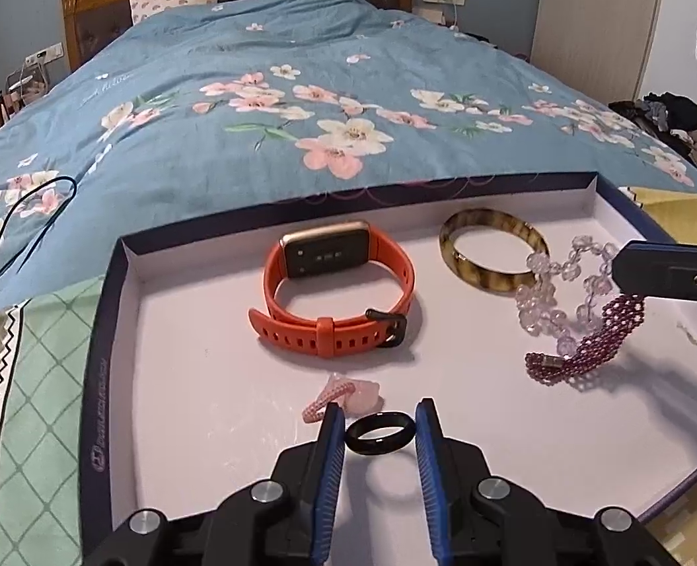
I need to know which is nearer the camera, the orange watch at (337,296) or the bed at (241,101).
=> The orange watch.
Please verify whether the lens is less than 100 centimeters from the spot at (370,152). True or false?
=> True.
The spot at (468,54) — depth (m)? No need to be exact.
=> About 1.01 meters.
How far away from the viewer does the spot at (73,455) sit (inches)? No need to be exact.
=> About 5 inches.
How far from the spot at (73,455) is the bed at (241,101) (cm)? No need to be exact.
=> About 51 centimeters.
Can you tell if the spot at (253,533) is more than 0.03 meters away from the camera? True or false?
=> True.
